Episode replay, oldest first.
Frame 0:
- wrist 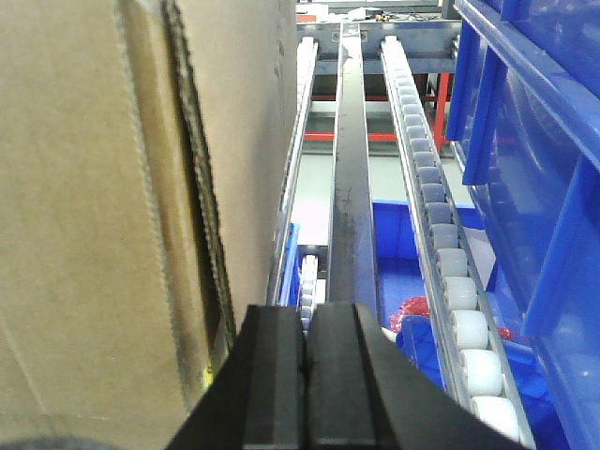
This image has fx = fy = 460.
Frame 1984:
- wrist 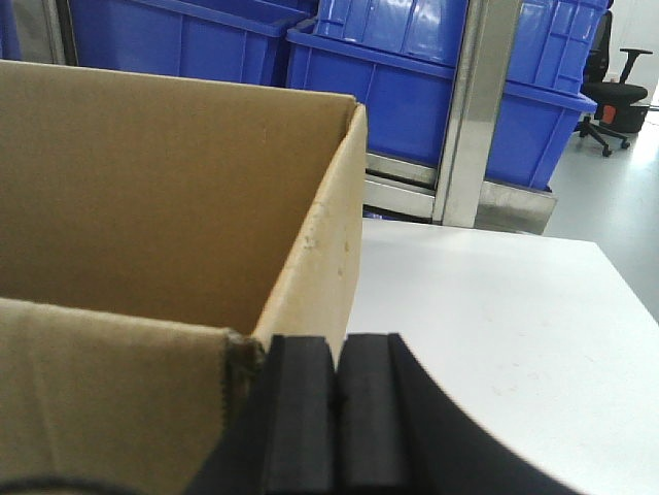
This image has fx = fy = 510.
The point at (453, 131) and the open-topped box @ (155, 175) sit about 18.7 inches from each other.
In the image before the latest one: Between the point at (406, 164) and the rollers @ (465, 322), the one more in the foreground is the rollers @ (465, 322).
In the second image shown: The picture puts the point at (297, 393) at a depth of 3.4 inches.
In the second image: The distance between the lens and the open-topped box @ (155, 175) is 15.0 inches.
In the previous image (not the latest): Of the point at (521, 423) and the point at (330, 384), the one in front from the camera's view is the point at (330, 384).
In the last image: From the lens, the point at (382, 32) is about 28.6 inches away.
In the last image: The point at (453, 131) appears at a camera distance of 28.8 inches.
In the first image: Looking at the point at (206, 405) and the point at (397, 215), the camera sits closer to the point at (206, 405).
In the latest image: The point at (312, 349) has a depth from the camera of 3.9 inches.
